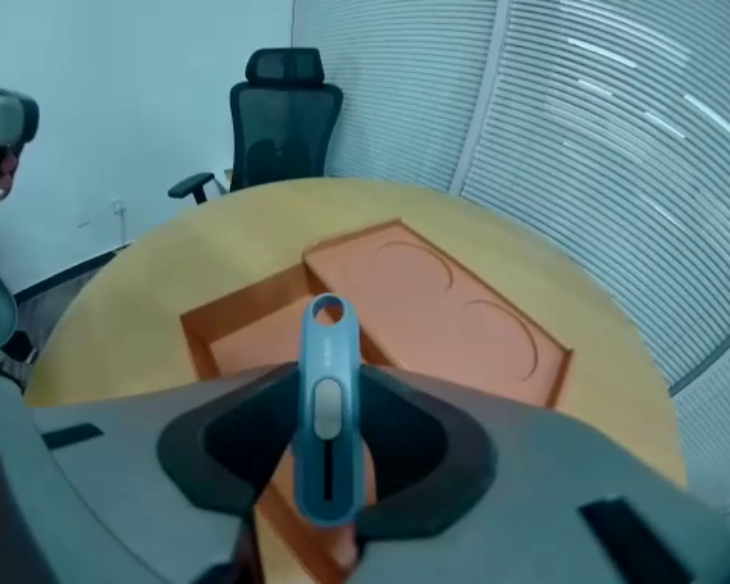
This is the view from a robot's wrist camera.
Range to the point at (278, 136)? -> 827 mm
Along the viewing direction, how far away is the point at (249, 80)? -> 666 mm
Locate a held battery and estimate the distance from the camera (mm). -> I'd need a view that shows the held battery, and this one doesn't.
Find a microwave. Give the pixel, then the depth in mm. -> I don't see any microwave in this image.
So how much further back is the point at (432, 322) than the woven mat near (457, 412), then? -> I don't see a woven mat.
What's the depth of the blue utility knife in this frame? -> 101 mm
